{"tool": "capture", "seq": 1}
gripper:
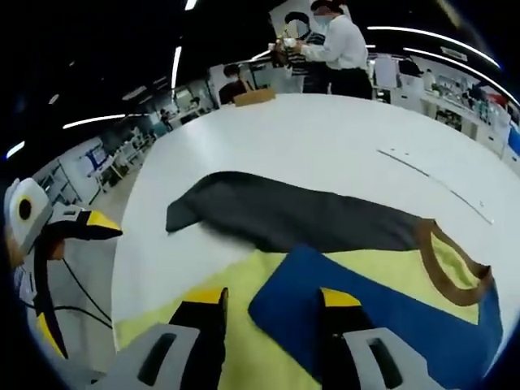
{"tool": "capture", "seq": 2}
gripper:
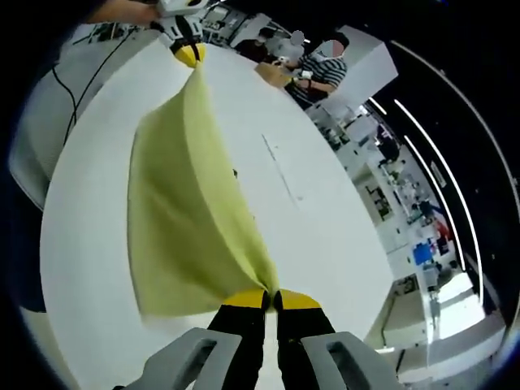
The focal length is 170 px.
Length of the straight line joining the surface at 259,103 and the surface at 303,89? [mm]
848 mm
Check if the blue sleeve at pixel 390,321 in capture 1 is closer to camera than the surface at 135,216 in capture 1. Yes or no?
yes
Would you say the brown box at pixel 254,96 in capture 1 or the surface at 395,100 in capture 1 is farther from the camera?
the surface at 395,100 in capture 1
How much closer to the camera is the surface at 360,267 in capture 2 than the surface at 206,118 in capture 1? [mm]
613 mm
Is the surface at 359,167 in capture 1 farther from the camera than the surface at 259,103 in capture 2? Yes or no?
no
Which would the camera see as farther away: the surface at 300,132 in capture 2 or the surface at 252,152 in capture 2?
the surface at 300,132 in capture 2
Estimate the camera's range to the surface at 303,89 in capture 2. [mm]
1218 mm
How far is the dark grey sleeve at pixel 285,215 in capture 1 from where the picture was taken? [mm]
205 mm
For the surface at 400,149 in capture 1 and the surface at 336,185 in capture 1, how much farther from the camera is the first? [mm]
38 mm
